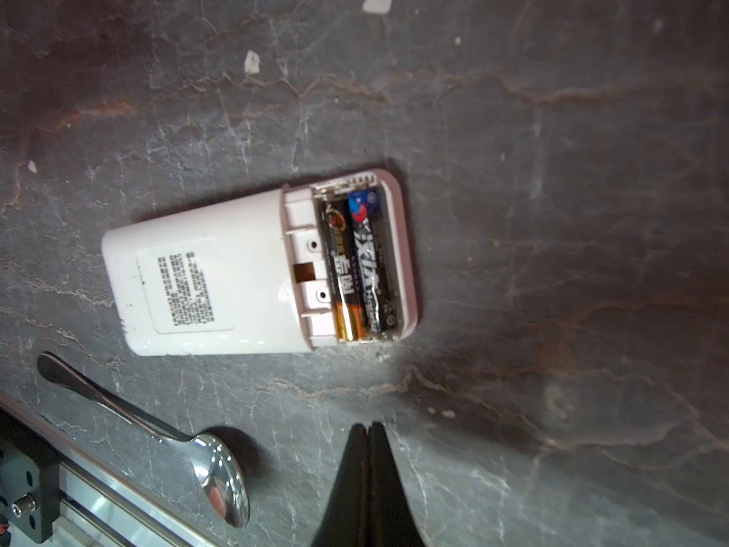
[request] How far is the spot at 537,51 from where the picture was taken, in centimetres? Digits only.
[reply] 8.2
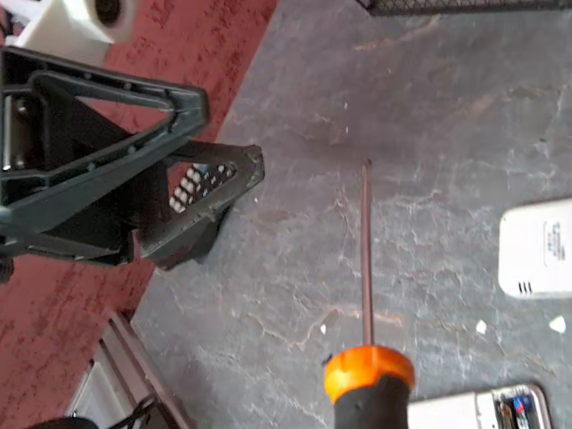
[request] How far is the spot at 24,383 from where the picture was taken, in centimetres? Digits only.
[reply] 66.9
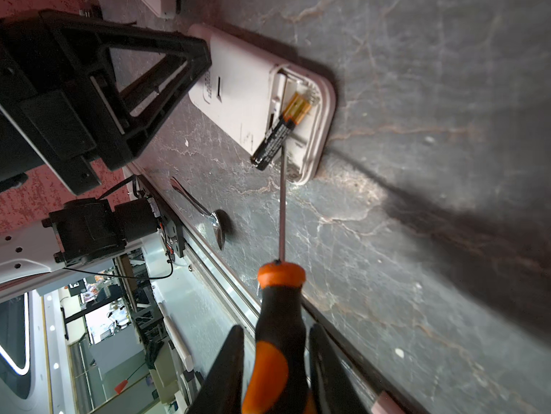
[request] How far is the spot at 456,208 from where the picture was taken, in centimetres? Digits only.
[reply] 9.1
